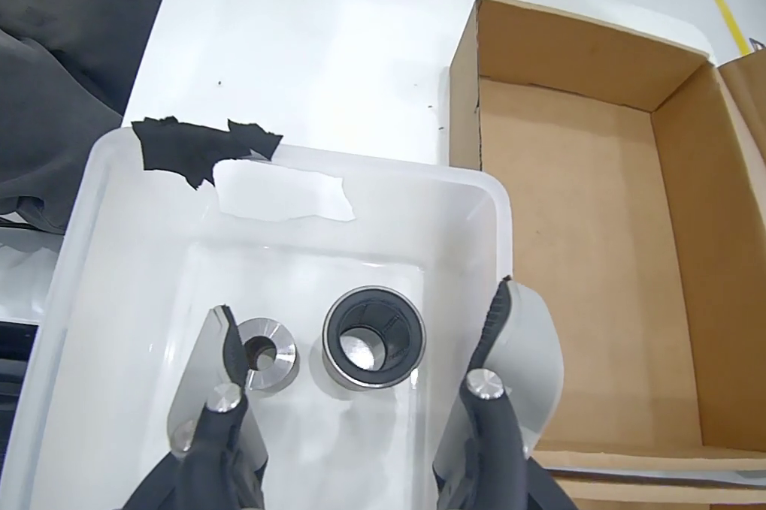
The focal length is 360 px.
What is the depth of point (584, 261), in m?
0.281
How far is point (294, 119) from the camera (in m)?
0.290
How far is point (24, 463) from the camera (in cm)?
12.4
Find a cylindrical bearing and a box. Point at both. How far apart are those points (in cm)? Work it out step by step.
Cylindrical bearing: at (372, 348), depth: about 24.1 cm
Box: at (653, 216), depth: about 30.0 cm
Gap across the image: about 26.8 cm
Depth gap = 30.0 - 24.1 = 5.9 cm
Straight-line distance = sqrt(gap across the image^2 + depth gap^2) = sqrt(26.8^2 + 5.9^2) = 27.4 cm
